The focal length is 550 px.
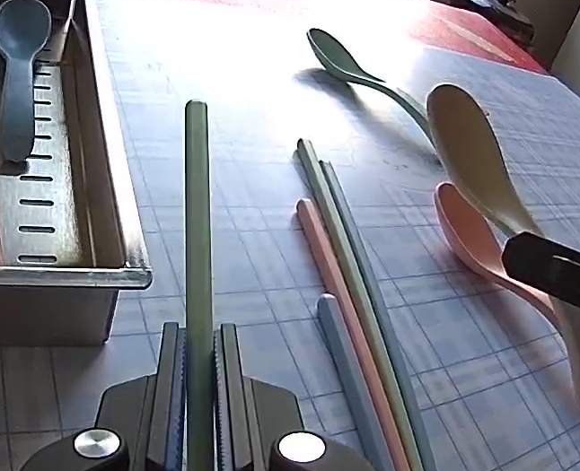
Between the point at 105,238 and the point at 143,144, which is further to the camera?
the point at 143,144

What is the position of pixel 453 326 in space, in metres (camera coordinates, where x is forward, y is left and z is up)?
(0.247, -0.077, -0.042)

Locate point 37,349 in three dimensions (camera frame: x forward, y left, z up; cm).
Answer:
(16.4, 8.1, -3.8)

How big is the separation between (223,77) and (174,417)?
294 millimetres

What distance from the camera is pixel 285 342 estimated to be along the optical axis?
0.206m

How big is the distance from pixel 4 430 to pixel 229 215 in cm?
13.9

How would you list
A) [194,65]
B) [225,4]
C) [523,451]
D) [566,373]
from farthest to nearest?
[225,4], [194,65], [566,373], [523,451]

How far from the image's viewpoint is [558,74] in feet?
6.159

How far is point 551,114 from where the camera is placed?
1.865 ft

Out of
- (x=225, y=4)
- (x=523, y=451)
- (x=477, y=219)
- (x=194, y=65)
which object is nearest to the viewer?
(x=523, y=451)

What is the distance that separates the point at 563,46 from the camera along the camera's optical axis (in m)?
1.847

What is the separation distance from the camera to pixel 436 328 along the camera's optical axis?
9.50 inches

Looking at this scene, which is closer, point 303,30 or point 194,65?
point 194,65

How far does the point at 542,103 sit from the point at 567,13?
1740mm

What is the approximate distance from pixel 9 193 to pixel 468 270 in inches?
8.93

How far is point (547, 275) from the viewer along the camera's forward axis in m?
0.190

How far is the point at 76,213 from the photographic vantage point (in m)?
0.214

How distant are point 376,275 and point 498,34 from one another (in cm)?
69.1

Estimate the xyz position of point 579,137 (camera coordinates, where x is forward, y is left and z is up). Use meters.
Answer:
(0.547, -0.325, 0.100)

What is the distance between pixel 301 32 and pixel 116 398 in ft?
1.406

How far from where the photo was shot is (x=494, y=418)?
0.213 meters

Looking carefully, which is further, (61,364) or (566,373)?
(566,373)

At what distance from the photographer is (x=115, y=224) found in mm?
165
